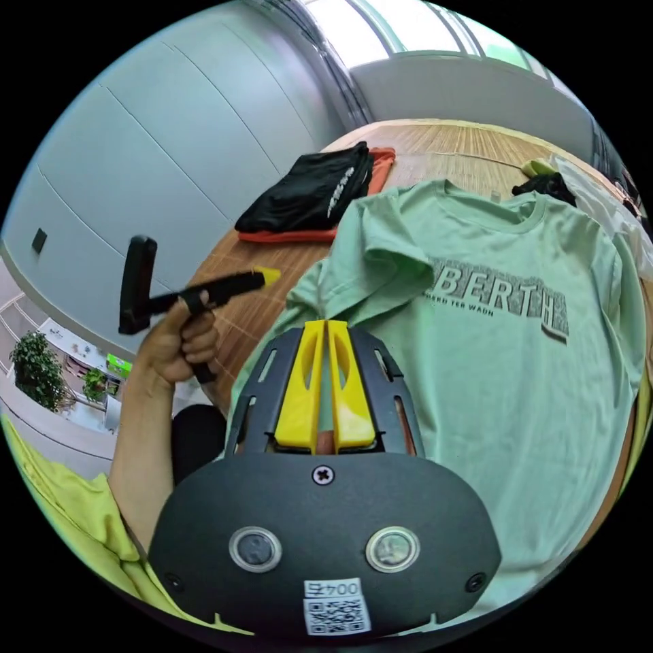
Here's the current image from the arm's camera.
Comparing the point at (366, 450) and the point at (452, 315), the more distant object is the point at (452, 315).
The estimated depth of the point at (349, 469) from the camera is 1.8 in.
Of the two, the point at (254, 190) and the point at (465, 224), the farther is the point at (254, 190).
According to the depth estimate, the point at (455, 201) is 10.1 in from the camera.
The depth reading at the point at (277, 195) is 15.6 in.
